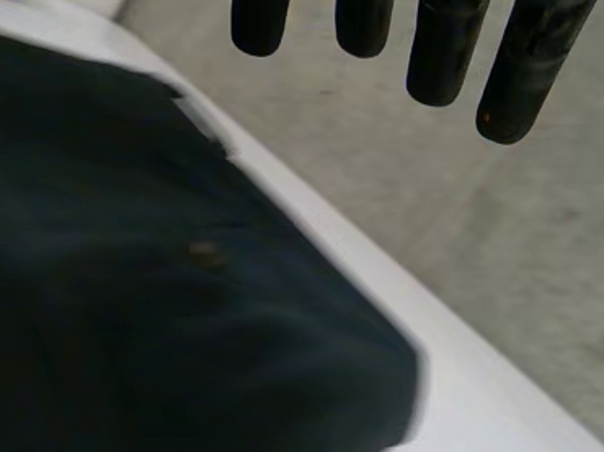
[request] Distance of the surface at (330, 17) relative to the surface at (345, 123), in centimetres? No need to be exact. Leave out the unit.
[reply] 13
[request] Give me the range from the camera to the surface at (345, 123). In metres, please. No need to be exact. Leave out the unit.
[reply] 0.79
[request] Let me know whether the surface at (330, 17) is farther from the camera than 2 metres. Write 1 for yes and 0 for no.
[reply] 0
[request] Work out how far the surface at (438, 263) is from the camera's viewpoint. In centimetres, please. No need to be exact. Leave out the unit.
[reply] 73
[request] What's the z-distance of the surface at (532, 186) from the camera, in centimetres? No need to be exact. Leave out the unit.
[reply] 69
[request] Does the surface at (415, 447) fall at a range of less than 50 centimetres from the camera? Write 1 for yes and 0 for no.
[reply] 1
